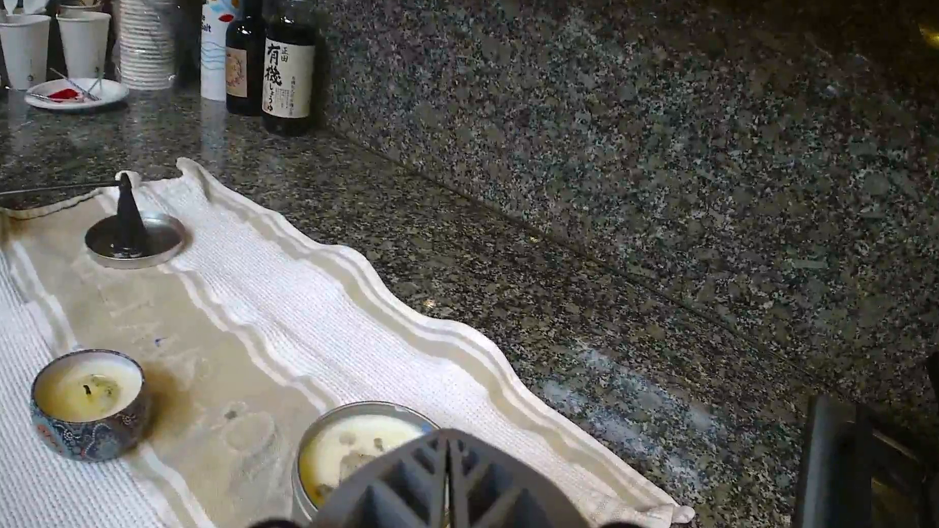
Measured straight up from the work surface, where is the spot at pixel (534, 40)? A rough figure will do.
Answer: 208 mm
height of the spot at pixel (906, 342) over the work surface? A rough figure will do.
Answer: 85 mm
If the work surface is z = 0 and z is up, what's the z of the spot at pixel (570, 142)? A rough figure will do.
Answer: 118 mm
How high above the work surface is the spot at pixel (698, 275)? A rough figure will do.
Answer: 42 mm
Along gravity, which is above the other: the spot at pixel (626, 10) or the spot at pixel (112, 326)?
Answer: The spot at pixel (626, 10)
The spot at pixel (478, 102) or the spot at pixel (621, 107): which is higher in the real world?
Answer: The spot at pixel (621, 107)
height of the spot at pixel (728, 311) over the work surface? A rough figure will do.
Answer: 22 mm
